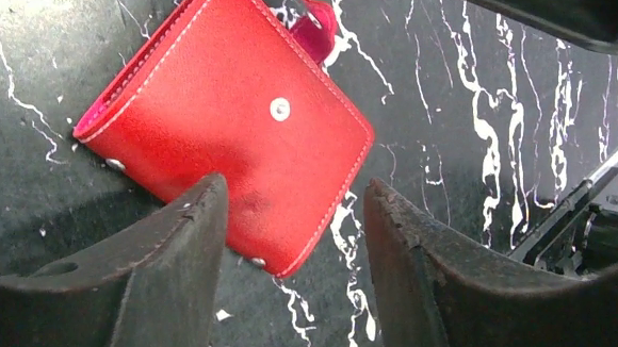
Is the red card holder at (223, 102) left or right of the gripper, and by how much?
Left by 25 millimeters.

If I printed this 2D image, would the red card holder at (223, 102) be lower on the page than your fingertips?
No.

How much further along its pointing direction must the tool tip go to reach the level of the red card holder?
31 millimeters.

